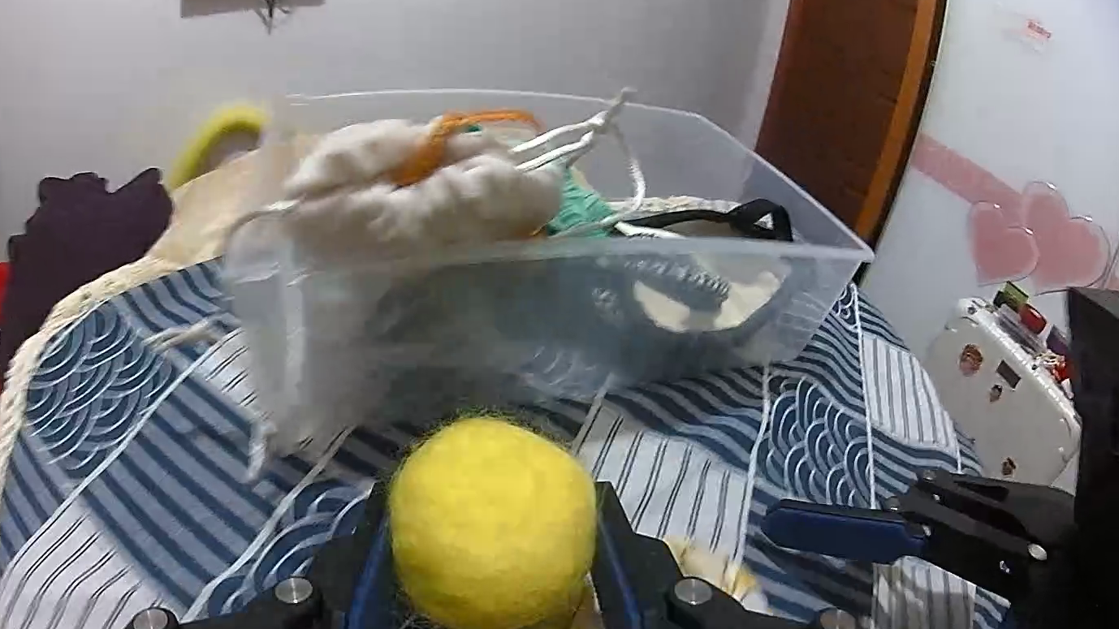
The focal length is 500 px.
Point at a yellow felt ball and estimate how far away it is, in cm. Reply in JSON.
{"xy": [492, 511], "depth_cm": 9.6}
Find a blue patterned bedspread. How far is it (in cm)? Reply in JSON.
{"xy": [131, 507], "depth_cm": 13.4}
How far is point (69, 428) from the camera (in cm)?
14.6
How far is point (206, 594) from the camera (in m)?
0.12
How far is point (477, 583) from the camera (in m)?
0.09
